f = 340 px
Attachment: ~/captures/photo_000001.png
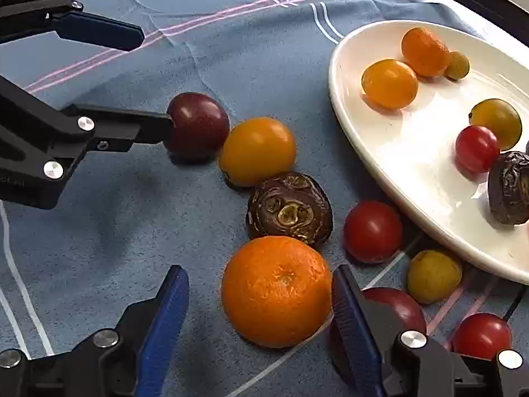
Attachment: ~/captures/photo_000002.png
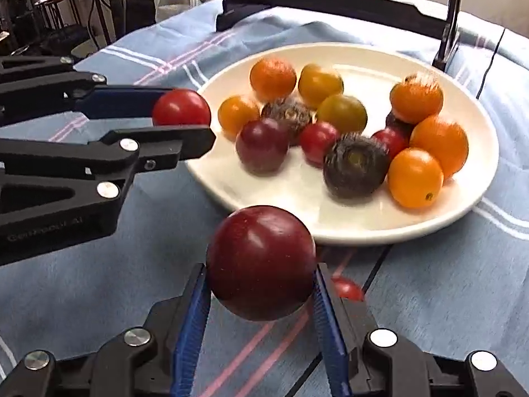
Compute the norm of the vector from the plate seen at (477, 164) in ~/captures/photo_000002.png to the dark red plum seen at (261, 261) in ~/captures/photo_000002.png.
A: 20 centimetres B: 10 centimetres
A

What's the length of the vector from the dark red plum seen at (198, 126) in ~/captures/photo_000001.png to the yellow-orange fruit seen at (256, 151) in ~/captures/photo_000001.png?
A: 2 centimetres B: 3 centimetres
B

